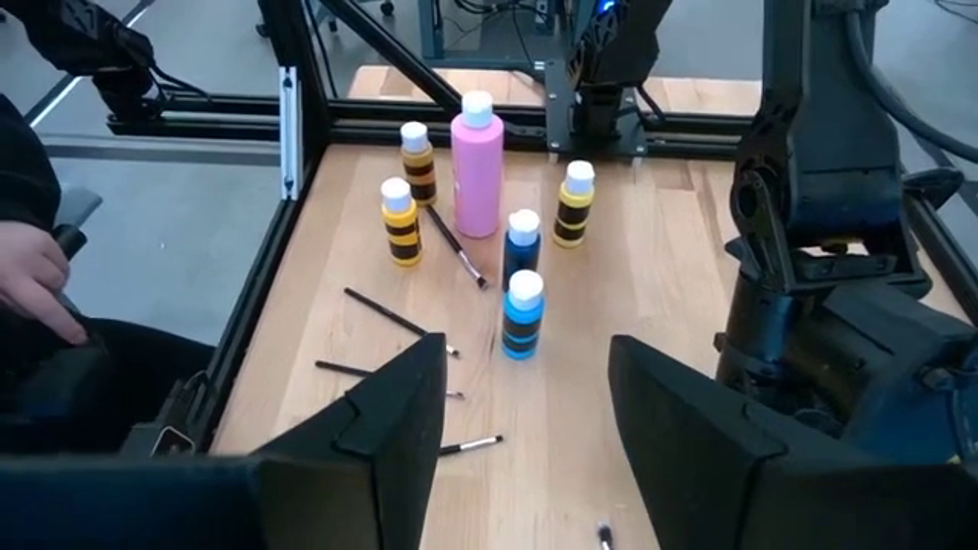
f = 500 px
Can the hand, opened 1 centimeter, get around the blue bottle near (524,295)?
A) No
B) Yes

A

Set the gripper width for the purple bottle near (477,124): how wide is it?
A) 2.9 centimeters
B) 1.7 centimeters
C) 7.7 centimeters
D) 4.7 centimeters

D

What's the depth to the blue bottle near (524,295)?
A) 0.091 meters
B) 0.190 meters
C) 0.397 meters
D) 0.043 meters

C

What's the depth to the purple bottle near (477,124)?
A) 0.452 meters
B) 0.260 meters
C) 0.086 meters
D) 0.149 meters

A

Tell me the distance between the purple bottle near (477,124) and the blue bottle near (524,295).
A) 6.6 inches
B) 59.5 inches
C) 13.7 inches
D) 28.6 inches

A

